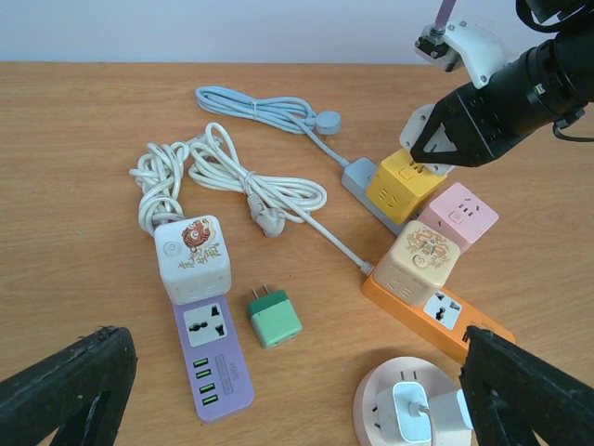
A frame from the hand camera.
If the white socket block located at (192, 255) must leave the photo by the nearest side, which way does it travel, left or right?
Left
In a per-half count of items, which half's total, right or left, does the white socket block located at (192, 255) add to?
Left
